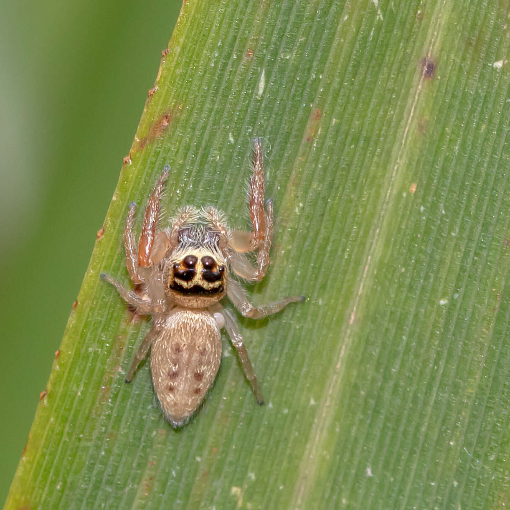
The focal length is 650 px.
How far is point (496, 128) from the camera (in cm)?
2.1
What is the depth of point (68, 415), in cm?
2.1
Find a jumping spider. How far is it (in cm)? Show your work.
Position in the image: (196, 290)
Opposite edges: (170, 421), (257, 139)
Apparent span = sqrt((257 - 170)^2 + (421 - 139)^2) = 295 px
Actual span ≈ 1.0 cm
Distance from the camera = focal length * actual span / apparent span = 650 * 1.0 / 295 = 2.2 cm
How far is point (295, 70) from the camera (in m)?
0.021
